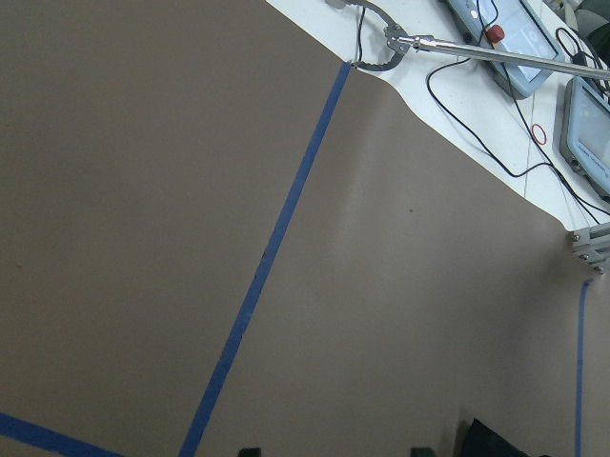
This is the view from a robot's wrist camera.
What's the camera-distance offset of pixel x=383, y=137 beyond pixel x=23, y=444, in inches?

8.3

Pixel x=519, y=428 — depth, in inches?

16.9

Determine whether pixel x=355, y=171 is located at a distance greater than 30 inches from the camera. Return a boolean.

false

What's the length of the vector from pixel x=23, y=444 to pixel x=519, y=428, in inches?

16.4

